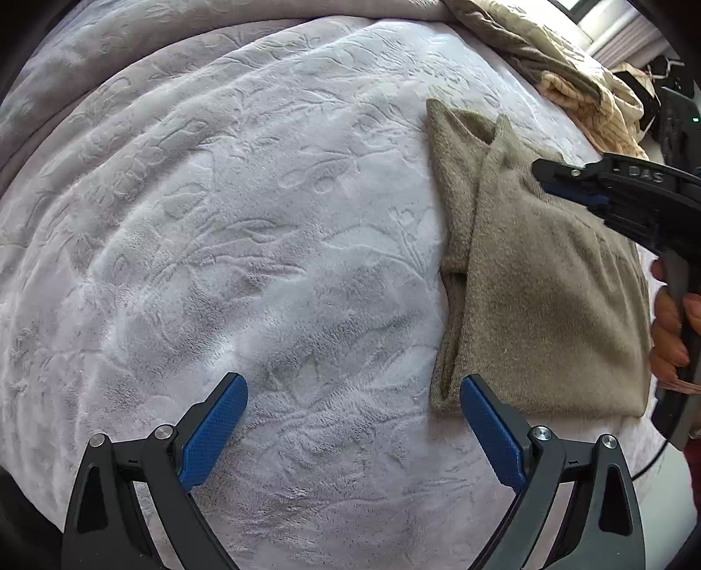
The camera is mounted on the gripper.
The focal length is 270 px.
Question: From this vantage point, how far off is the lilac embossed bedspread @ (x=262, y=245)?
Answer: 15.0 centimeters

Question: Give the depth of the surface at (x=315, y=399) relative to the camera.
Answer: 13.7 centimeters

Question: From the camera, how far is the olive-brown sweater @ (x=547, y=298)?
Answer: 17.2 centimeters

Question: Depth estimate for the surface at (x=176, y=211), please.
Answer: 14.1 centimeters

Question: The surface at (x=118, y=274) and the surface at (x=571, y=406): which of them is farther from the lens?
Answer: the surface at (x=571, y=406)

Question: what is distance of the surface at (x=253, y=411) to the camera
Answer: 12.7 centimeters

